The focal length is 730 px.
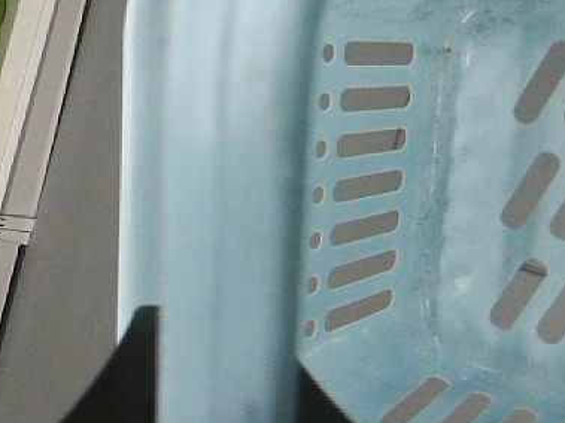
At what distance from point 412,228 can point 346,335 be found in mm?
53

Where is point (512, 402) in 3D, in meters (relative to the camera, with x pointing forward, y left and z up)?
(0.299, -0.086, -0.072)

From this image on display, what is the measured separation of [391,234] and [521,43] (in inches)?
3.52

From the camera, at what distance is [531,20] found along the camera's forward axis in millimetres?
285

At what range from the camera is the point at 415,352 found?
32.1 cm

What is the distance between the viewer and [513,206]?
30.2 cm

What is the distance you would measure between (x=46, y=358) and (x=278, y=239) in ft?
7.00

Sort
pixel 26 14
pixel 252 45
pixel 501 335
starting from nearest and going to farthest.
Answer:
pixel 252 45 < pixel 501 335 < pixel 26 14

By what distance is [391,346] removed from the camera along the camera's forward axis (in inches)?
12.55

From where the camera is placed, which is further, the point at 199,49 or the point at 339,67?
the point at 339,67

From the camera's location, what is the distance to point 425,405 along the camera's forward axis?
0.979ft

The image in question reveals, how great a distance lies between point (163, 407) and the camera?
8.3cm

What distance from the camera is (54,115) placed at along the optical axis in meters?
2.12

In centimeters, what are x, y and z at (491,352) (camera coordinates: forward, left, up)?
(31.3, -8.3, -5.6)

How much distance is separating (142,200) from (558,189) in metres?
0.16

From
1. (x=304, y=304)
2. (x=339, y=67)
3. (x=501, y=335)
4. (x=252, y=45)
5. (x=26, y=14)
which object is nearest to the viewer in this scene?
(x=252, y=45)

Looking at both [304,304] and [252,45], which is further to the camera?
[304,304]

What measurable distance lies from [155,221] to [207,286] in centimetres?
15.6

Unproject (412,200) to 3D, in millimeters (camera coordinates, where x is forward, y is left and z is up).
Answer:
(315, -53, 5)

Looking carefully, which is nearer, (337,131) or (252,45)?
(252,45)

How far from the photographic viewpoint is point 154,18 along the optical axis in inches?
8.78

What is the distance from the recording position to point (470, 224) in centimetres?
31.2
